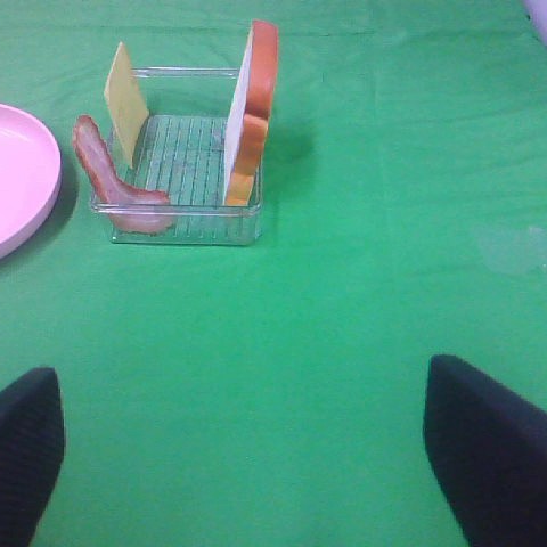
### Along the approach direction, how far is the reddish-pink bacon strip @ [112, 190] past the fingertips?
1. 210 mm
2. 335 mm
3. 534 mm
2.

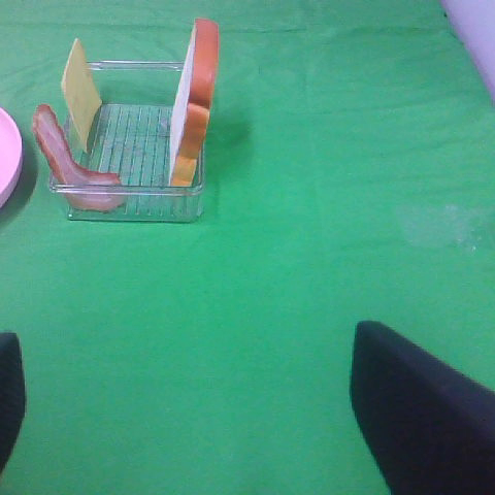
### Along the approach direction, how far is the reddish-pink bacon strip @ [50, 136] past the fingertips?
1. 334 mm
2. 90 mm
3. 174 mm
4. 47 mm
1.

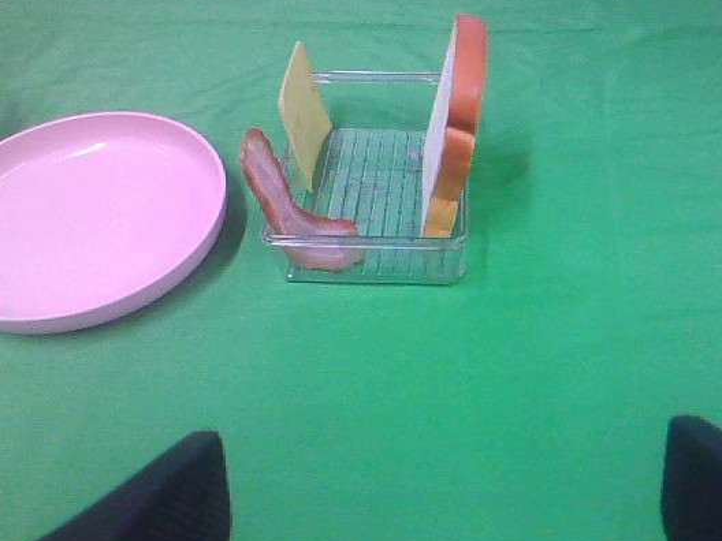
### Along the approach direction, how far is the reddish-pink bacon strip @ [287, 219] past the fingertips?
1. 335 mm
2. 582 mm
1.

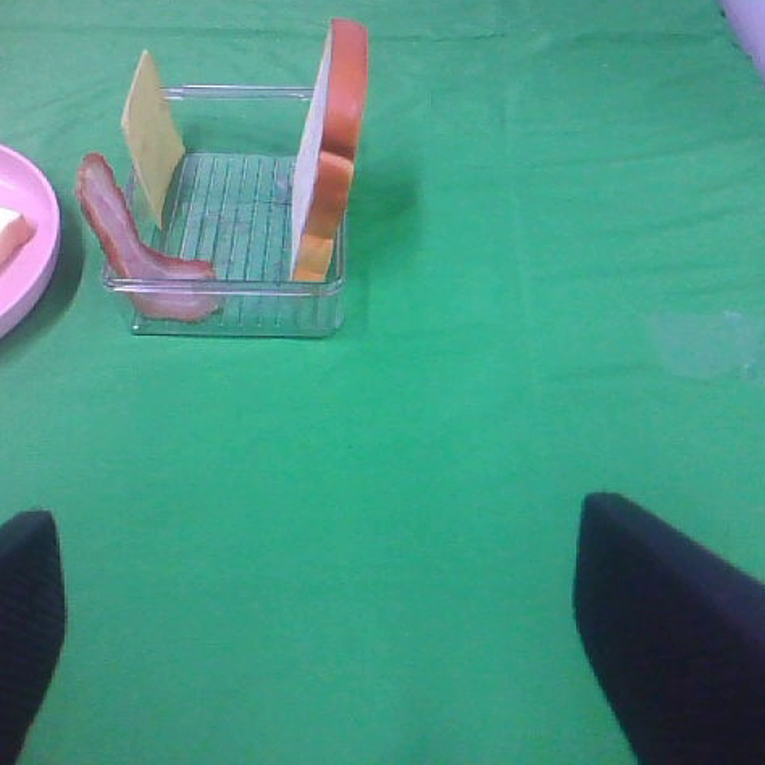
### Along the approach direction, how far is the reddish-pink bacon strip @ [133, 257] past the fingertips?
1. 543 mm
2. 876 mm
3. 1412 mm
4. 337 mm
4.

